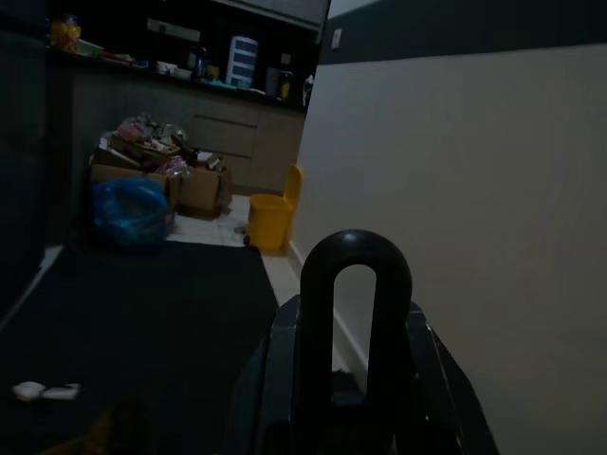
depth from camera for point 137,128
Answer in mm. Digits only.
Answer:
1851
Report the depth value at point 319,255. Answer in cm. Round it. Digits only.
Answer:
9
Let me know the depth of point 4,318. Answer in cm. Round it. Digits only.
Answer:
110
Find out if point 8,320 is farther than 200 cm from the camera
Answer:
no
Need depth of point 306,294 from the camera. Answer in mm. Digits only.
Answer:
85
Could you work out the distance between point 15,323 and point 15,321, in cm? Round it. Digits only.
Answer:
1
